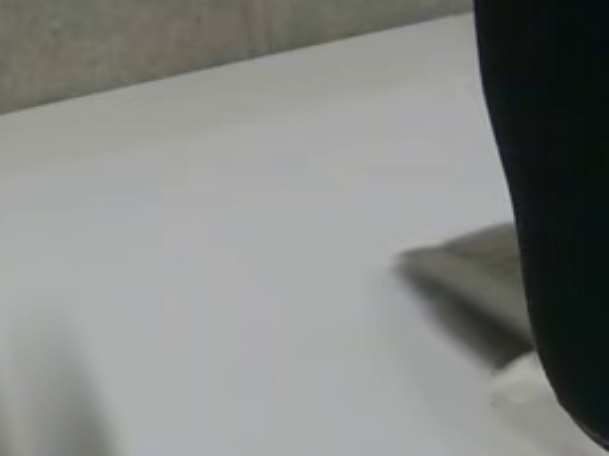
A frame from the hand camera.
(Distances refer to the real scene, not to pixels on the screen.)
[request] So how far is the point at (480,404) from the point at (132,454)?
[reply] 0.097 m
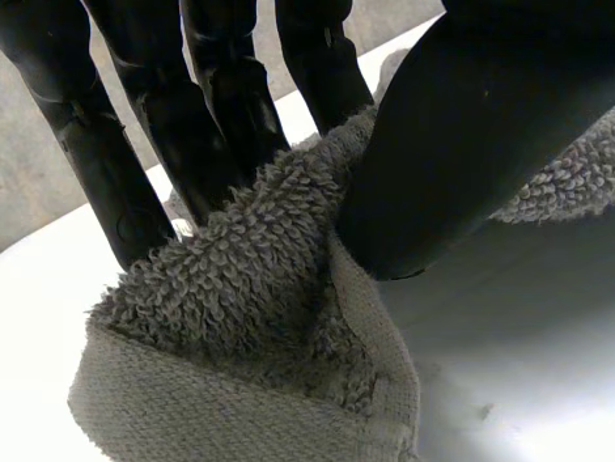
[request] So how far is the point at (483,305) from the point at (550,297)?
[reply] 0.023 m
